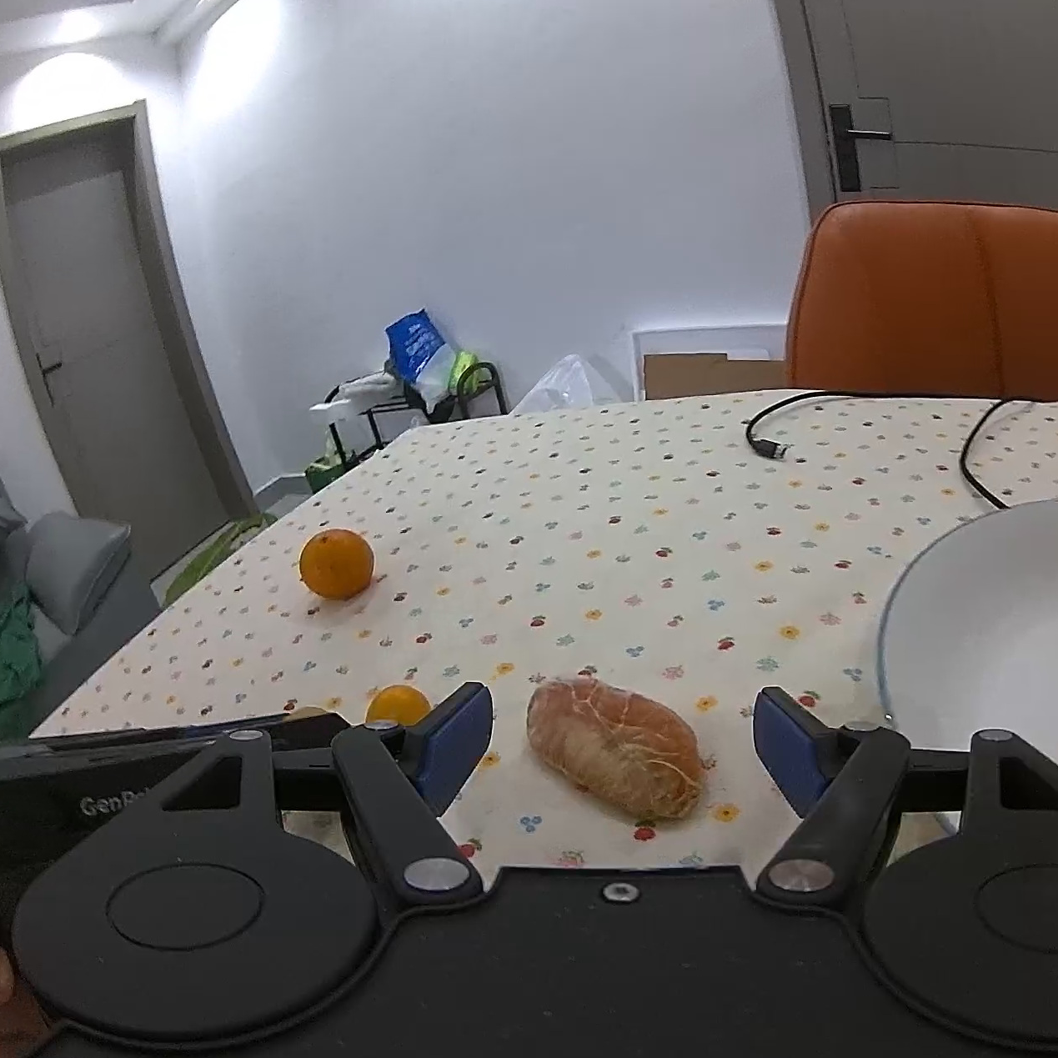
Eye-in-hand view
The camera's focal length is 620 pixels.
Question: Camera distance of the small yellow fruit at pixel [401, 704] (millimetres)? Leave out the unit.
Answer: 218

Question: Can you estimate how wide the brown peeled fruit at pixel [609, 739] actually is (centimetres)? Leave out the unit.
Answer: 3.5

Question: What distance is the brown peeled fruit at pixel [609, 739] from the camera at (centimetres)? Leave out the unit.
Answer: 19.2

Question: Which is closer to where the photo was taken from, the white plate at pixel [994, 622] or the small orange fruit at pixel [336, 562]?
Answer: white plate

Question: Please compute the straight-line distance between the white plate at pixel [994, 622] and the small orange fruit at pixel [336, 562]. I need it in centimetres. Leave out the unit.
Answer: 31.5

